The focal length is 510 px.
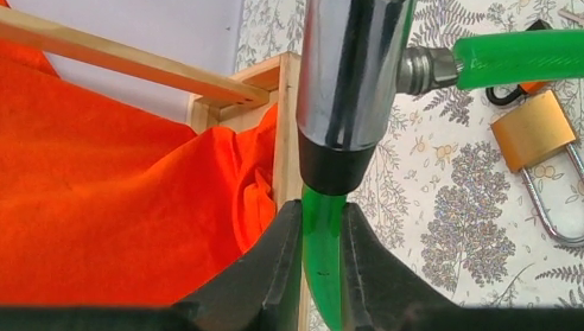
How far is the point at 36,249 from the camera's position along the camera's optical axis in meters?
0.43

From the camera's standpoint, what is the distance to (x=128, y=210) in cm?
51.3

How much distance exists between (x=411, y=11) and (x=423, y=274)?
391 mm

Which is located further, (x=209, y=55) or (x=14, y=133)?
(x=209, y=55)

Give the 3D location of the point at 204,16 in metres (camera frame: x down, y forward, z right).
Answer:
(-0.229, 0.781, -0.132)

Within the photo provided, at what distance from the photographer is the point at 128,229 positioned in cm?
50.5

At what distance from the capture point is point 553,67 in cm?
11.5

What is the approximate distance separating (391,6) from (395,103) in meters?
0.43

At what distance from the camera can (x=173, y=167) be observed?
0.59m

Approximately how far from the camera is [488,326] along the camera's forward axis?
0.108 ft

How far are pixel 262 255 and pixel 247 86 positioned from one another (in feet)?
1.87

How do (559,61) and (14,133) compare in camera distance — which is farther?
(14,133)

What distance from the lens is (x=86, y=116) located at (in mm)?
615

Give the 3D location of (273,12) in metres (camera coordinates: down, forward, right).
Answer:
(-0.218, 0.720, -0.025)

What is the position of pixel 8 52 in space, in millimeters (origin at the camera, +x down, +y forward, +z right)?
(-130, 600, -322)

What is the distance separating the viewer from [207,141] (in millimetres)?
664

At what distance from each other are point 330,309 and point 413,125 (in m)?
0.36

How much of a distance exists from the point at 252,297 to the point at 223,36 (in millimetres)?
758

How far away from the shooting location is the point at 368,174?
52.5cm

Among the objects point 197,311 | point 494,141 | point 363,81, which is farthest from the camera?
point 494,141

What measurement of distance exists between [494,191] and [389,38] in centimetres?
35.2

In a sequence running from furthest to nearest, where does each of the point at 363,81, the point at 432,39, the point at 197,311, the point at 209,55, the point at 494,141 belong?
the point at 209,55
the point at 432,39
the point at 494,141
the point at 363,81
the point at 197,311

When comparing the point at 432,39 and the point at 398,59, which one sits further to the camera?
the point at 432,39
